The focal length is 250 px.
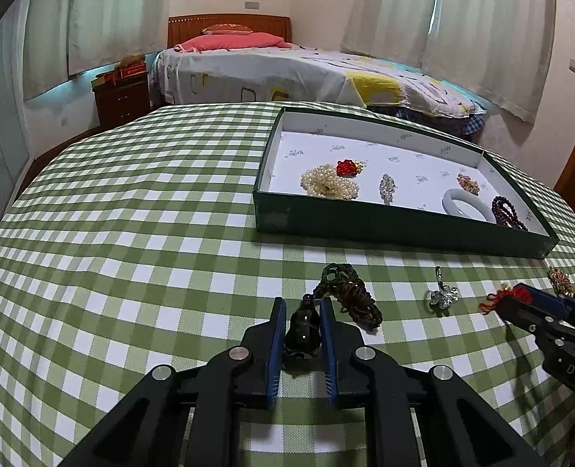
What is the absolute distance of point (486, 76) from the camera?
0.99m

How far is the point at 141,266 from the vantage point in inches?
5.97

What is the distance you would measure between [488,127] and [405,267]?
1.83 meters

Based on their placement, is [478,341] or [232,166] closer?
[478,341]

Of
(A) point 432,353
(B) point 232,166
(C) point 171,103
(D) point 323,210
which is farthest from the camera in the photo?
(C) point 171,103

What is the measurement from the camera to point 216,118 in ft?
1.18

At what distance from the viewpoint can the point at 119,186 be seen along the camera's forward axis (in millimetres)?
222

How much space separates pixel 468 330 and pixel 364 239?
0.333 ft

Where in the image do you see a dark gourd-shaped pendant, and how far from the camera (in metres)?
[301,333], 0.105 metres

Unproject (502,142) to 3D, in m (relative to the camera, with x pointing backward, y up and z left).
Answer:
(-1.176, 0.653, -1.455)

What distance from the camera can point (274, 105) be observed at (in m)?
0.41

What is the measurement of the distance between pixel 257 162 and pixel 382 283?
0.18 metres

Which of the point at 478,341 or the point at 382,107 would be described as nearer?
the point at 478,341

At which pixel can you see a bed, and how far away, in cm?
(303, 74), 57.3 cm

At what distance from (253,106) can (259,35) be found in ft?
6.55

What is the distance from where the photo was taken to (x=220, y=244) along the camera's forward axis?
17.2 cm

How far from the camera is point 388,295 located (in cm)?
14.8

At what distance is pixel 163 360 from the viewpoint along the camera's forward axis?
109mm

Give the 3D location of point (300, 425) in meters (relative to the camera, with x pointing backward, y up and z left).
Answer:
(-0.092, -0.089, -0.004)
